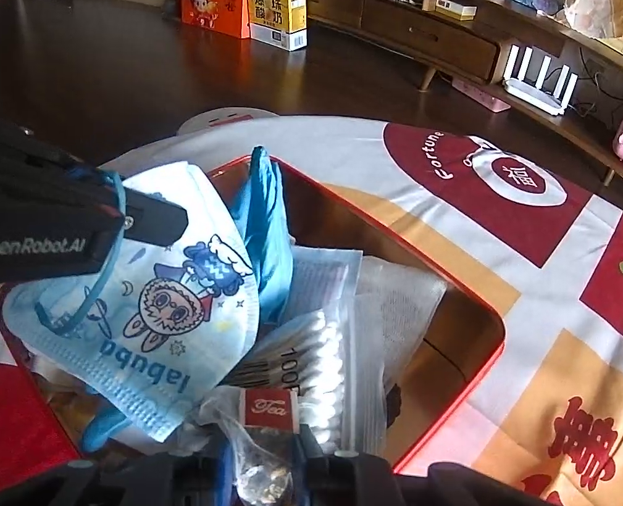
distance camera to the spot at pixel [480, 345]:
21.8 cm
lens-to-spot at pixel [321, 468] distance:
9.6 cm
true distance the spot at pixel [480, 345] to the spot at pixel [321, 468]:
14.8 cm
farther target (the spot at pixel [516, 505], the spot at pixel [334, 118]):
the spot at pixel [334, 118]
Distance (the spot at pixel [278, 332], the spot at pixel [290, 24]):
197.7 cm
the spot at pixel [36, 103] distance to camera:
158.4 cm
